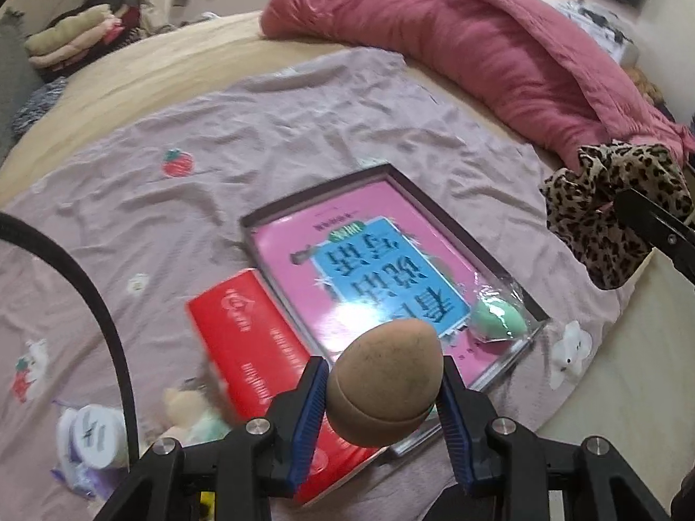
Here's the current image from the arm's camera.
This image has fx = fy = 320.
(1) Is the strip of image to the left of the small plush toy at (191, 411) wider than the strip to its right? Format: JSON
Solution: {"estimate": "no"}
(2) Suppose the small plush toy at (191, 411) and the pink book at (387, 268) swapped positions. From the camera's view, which side of the small plush toy at (191, 411) would the pink book at (387, 268) sit on, right or left? Format: JSON
Solution: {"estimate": "left"}
(3) If you read the image row by row starting at the top edge, which of the tan egg-shaped makeup sponge at (384, 380) or the pink book at (387, 268) comes up first? Format: JSON
Solution: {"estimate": "the pink book"}
(4) Assuming the tan egg-shaped makeup sponge at (384, 380) and the small plush toy at (191, 411) were identical in real size, which would cover fewer pixels, the small plush toy at (191, 411) or the tan egg-shaped makeup sponge at (384, 380)? Format: JSON
Solution: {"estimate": "the small plush toy"}
